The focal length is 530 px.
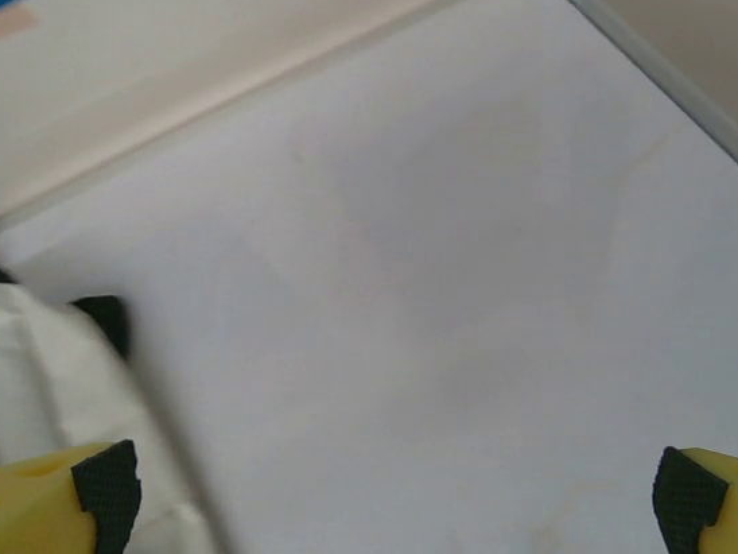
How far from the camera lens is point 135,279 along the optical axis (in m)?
0.395

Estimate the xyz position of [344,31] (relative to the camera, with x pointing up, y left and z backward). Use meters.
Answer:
(0.209, 0.021, -0.454)

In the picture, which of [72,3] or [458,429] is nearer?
[458,429]

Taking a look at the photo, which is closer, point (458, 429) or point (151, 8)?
point (458, 429)

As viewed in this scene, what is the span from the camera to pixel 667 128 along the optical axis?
0.332 meters

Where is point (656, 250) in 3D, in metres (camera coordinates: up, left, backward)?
(0.016, -0.166, -0.298)

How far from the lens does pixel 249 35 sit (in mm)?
433

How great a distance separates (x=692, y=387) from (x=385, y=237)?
0.645 ft

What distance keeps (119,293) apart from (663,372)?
1.182 feet

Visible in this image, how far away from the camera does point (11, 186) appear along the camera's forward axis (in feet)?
1.528

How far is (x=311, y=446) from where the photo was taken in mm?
300

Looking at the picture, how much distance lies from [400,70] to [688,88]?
20.7 cm

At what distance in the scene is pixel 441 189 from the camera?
14.09 inches

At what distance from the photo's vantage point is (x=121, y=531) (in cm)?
9.2

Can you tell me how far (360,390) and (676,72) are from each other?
0.991 ft

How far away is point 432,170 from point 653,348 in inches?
7.12

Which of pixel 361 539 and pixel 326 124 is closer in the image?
pixel 361 539

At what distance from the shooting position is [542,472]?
26.1cm

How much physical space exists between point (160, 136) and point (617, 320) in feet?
1.293

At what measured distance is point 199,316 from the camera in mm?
363

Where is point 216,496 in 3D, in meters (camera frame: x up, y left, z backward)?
(-0.125, 0.087, -0.301)
